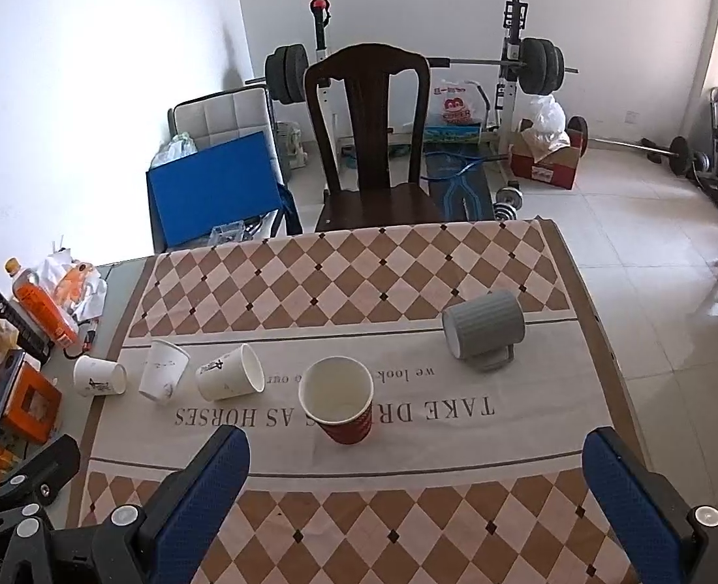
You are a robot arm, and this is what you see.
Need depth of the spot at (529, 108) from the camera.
Around 1.96 m.
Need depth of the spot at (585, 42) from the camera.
Around 1.85 m.
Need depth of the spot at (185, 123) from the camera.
Around 1.39 m.
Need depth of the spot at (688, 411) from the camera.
Around 1.09 m.
